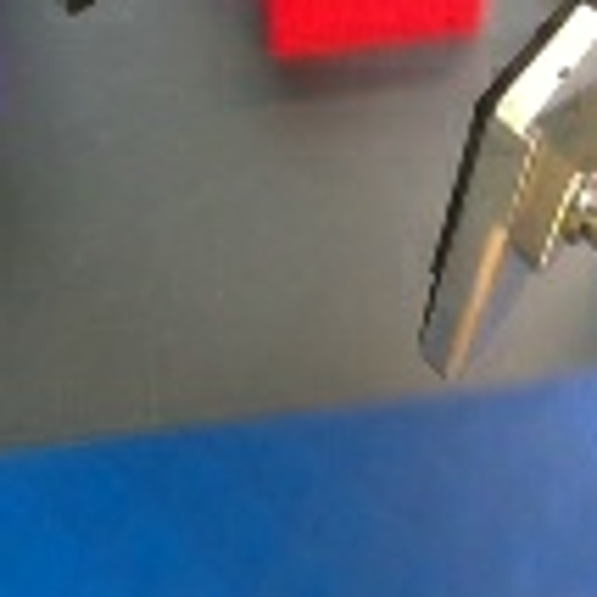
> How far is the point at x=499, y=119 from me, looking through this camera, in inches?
4.6 in.
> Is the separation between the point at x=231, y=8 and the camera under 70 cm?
Yes.
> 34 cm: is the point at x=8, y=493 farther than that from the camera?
No.
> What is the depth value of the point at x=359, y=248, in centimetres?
24.3 cm.
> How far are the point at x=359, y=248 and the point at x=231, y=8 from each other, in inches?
3.3 in.
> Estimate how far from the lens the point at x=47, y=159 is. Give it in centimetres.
25.5 cm.
